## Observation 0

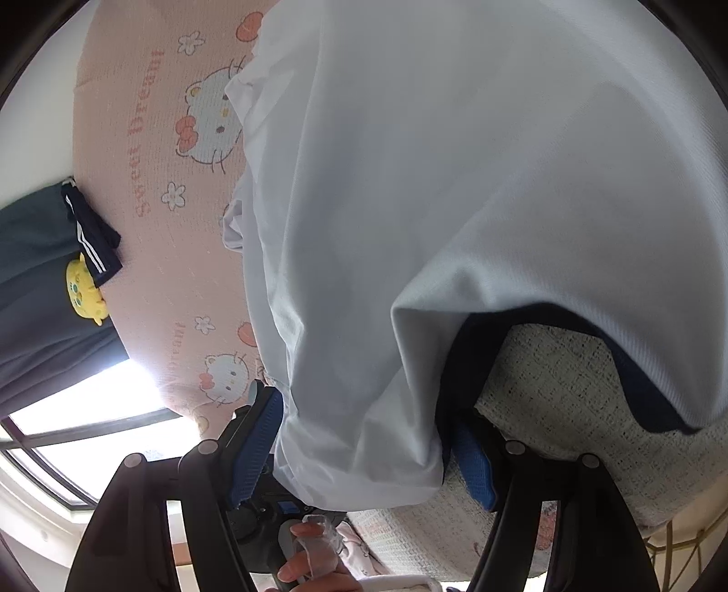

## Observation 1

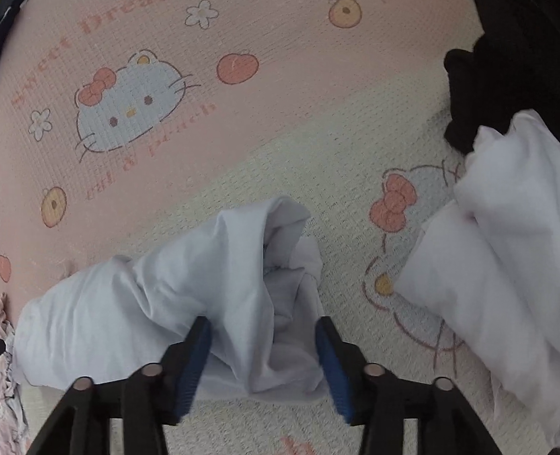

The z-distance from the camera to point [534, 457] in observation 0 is 6.7 centimetres.
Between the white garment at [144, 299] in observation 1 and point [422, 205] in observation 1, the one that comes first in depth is the white garment at [144, 299] in observation 1.
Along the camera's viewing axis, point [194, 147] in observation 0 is 36.1 centimetres out.
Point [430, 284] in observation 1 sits 11.8 centimetres from the camera.
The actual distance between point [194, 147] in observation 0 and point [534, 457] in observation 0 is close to 55.8 centimetres.
